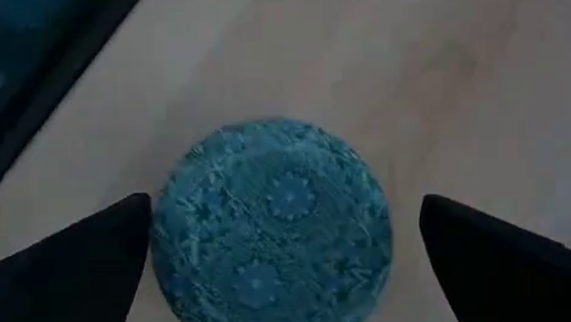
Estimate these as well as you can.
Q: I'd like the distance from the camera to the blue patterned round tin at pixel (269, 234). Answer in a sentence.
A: Relative to the camera, the blue patterned round tin at pixel (269, 234) sits at a depth of 9.5 cm.
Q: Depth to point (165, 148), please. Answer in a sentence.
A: Relative to the camera, point (165, 148) sits at a depth of 13.6 cm.
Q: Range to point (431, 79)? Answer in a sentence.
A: The z-distance from the camera to point (431, 79) is 15.5 cm.
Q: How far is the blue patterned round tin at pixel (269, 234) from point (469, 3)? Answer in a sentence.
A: A straight line from the blue patterned round tin at pixel (269, 234) to point (469, 3) would be 12.7 cm long.
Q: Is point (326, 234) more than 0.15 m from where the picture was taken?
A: no
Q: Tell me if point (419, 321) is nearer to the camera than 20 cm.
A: yes
